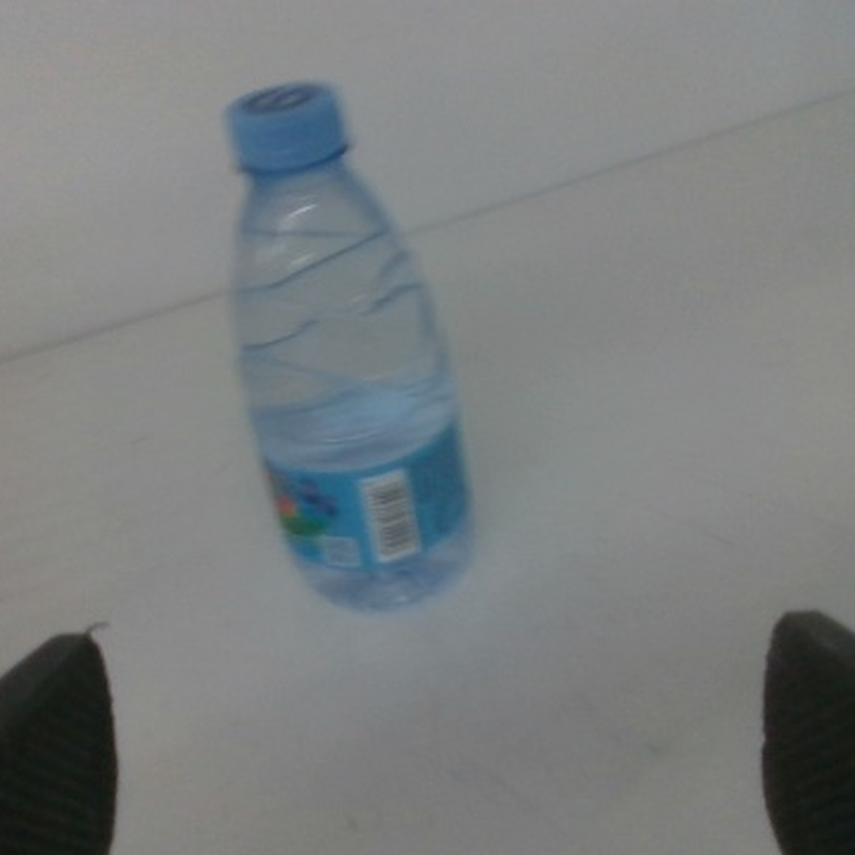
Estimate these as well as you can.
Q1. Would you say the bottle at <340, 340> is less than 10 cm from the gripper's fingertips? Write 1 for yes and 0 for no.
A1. 0

